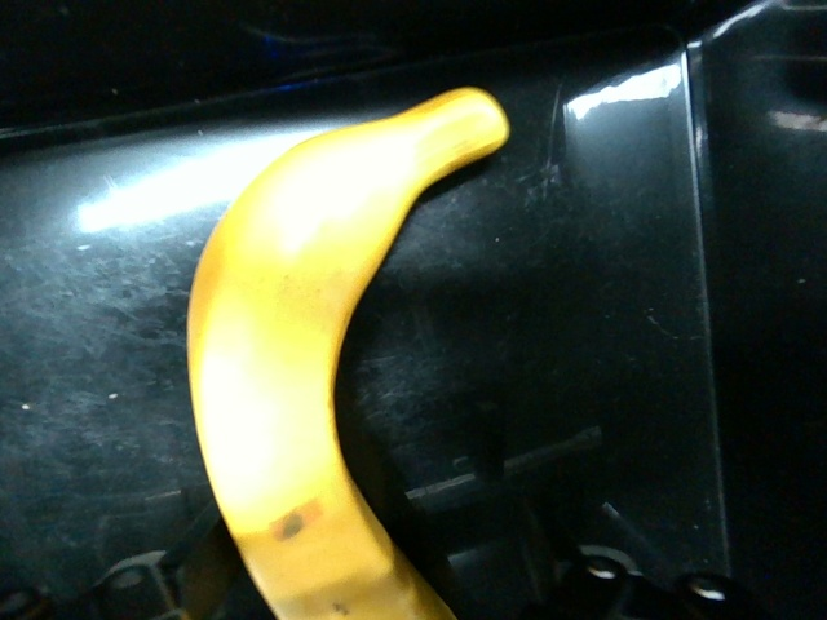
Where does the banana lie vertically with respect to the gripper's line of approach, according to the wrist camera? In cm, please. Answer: 7.9 cm up.
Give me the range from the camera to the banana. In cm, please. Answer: 11.8 cm.
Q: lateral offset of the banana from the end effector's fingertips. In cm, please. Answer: 1.9 cm left.
